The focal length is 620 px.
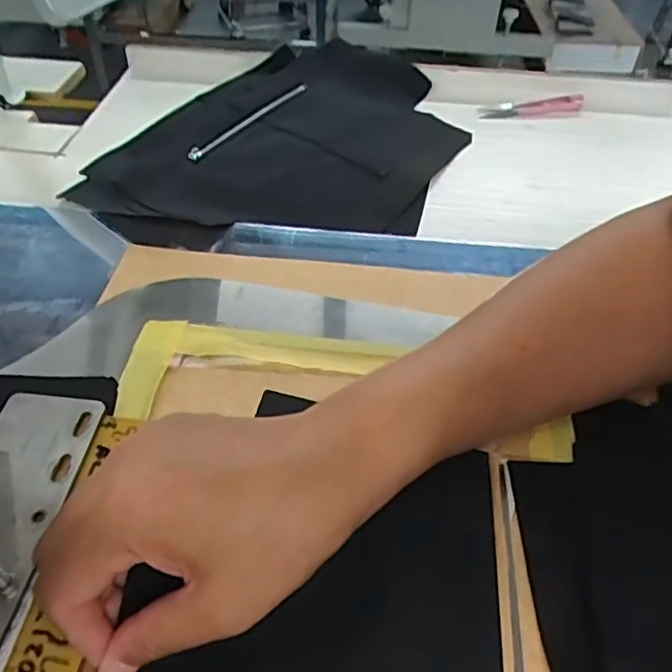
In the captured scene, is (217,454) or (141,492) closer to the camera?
(141,492)

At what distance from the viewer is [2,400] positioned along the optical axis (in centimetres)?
31.6

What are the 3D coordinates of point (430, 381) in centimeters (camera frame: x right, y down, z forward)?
(3.9, 1.9, 25.5)

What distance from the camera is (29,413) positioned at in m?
0.310

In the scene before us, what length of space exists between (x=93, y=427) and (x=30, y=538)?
0.060 m

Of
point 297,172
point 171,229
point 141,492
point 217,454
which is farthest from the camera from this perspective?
point 297,172

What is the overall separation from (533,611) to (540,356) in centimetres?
10.7

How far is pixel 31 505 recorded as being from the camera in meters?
0.277

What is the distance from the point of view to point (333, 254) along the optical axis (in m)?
0.415

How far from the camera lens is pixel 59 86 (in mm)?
630

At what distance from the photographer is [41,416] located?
0.309 meters

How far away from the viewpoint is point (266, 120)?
1.770 ft

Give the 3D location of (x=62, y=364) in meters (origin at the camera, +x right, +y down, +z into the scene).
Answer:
(-0.328, 0.034, 0.741)

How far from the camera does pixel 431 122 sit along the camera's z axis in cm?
58.9

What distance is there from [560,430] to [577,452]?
14 mm

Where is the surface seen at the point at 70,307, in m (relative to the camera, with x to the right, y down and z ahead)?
(-0.165, -0.018, 0.383)

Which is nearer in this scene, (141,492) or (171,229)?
(141,492)

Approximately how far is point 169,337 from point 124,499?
16.5 centimetres

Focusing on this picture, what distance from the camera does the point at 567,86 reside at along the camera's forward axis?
606 mm

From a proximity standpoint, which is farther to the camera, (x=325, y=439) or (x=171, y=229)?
(x=171, y=229)

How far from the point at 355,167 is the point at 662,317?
0.961ft

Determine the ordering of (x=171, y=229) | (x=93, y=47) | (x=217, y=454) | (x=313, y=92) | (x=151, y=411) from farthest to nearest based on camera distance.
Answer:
(x=93, y=47) > (x=313, y=92) > (x=171, y=229) > (x=151, y=411) > (x=217, y=454)

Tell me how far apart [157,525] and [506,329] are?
0.165 m
